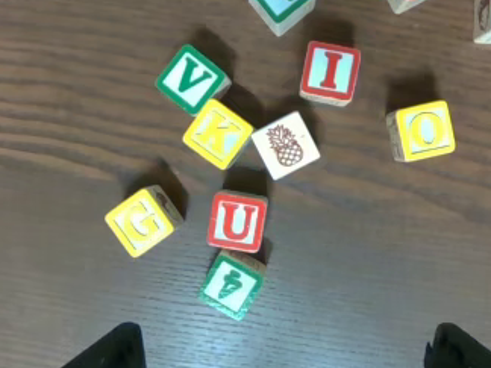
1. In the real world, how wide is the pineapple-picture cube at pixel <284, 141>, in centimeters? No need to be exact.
3 cm.
